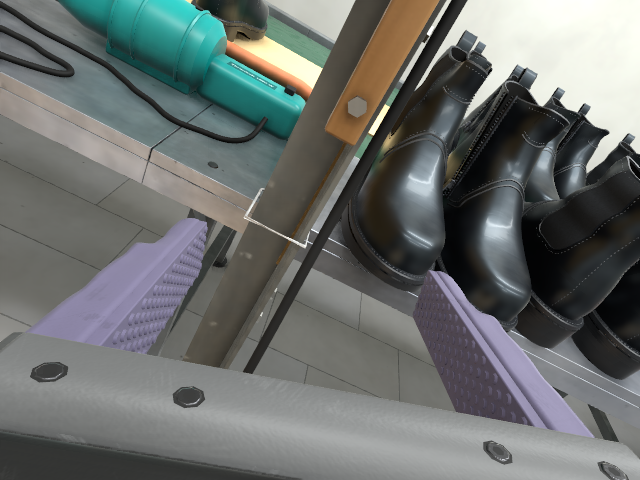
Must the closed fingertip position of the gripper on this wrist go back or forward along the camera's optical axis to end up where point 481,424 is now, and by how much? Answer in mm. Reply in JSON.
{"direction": "back", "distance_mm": 111}

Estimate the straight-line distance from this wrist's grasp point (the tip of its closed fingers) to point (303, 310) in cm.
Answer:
142.3

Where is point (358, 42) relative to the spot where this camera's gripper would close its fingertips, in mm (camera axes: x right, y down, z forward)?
(25, -127, 57)

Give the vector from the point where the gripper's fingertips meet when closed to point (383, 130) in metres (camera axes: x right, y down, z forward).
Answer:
(0.039, -0.076, 0.054)

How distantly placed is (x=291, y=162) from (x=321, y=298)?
1.428 meters

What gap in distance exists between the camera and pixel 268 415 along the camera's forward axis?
0.065m

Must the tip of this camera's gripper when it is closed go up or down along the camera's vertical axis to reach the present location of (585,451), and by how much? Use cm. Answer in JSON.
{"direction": "down", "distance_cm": 2.4}

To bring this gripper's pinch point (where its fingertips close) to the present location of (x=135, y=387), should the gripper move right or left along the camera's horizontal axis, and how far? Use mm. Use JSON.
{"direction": "left", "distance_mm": 25}

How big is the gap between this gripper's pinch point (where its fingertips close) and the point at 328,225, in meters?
0.084

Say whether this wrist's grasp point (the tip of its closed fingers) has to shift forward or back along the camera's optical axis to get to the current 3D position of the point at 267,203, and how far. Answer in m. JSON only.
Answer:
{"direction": "forward", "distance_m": 0.121}

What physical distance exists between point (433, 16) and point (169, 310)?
17.6cm

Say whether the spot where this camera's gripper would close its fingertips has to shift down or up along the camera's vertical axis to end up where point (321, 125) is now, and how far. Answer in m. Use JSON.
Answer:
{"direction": "up", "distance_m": 0.087}

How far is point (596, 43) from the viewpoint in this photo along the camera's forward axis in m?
1.409

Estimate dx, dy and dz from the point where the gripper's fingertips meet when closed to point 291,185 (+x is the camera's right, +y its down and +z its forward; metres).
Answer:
(-0.017, -0.052, 0.111)

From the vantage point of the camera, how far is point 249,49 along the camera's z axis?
2.473 ft

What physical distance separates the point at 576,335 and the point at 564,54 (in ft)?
4.387

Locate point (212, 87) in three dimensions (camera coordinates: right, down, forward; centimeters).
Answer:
(-12.2, -17.4, 48.0)

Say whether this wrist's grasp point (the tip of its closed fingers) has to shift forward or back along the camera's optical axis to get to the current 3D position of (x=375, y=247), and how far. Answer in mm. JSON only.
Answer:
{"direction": "forward", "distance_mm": 178}

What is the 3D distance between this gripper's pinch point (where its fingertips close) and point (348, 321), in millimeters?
1508

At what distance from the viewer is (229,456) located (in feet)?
0.184
